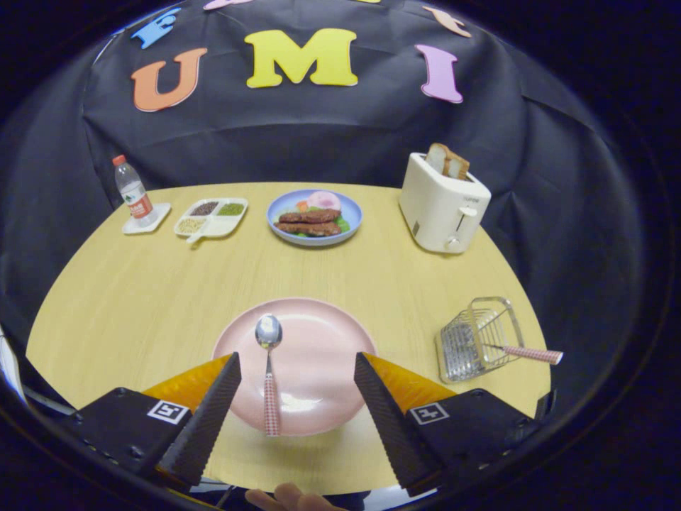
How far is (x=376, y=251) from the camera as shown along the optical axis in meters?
0.438

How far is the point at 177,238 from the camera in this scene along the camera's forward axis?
402 mm

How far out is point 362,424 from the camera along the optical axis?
187mm

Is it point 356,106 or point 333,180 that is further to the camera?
point 333,180

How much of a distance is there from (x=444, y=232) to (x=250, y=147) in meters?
0.616

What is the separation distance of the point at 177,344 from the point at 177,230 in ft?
0.957

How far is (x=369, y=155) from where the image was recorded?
0.673m

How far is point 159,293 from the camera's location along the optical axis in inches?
11.61

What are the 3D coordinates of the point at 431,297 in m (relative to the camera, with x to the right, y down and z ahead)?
(0.155, 0.078, 0.358)

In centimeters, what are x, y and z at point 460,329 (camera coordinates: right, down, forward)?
(15.8, 10.6, 25.1)

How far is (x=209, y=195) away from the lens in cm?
54.8

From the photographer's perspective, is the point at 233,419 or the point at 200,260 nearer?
the point at 233,419

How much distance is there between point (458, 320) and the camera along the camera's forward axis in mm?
260

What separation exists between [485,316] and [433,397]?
263 mm

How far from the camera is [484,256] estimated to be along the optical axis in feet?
1.519

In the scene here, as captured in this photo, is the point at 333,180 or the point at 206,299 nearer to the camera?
the point at 206,299

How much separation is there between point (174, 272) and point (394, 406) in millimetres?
417
